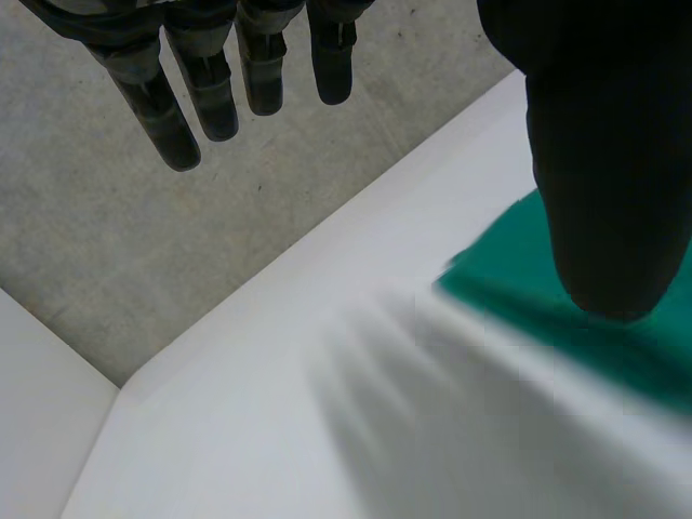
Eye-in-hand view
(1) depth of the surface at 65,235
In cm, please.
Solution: Roughly 58 cm from the viewpoint.
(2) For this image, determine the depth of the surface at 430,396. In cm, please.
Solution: Somewhere near 23 cm.
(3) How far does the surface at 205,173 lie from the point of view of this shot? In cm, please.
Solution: The depth is 61 cm.
